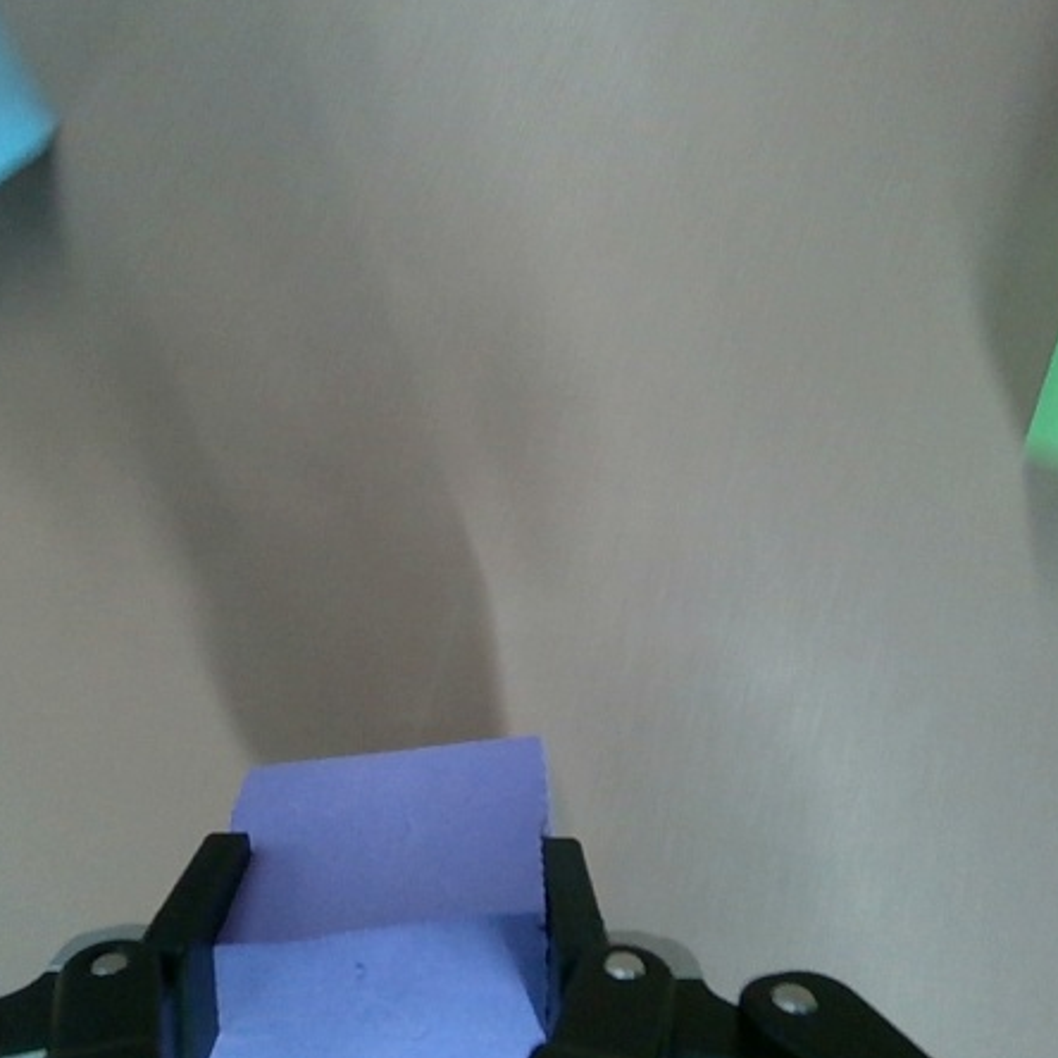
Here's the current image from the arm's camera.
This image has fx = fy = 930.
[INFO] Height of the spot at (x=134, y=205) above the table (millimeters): 0
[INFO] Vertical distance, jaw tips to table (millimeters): 72
